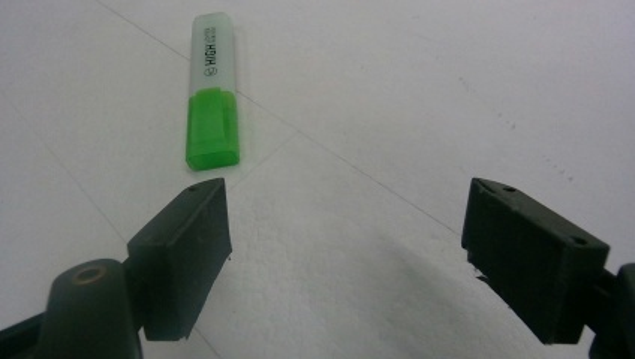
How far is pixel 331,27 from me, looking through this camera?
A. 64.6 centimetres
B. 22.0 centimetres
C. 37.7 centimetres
B. 22.0 centimetres
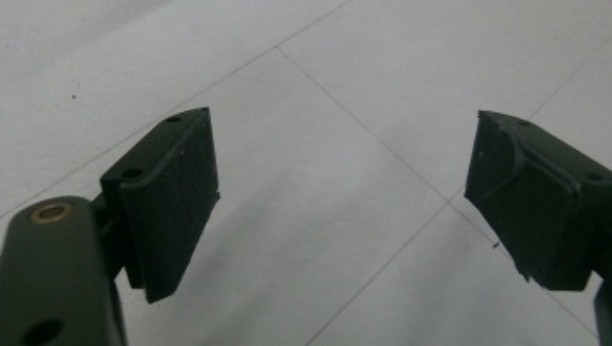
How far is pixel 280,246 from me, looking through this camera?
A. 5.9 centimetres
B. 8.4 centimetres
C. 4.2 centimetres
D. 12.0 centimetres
D. 12.0 centimetres
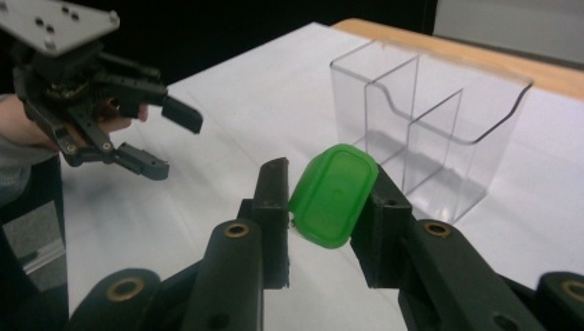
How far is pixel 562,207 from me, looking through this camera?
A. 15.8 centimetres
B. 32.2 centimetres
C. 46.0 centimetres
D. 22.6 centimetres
D. 22.6 centimetres
